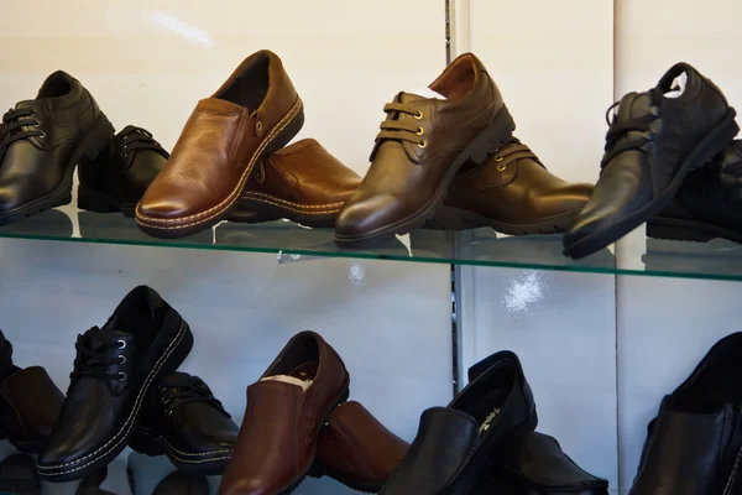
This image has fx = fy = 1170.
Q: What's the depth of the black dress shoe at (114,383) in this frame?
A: 1.39 meters
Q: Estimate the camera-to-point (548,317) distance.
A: 1.48 meters
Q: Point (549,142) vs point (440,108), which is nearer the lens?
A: point (440,108)
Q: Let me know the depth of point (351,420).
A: 1.36 meters
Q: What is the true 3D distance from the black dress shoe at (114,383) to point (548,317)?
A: 0.54 meters
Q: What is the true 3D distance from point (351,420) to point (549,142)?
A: 0.42 meters
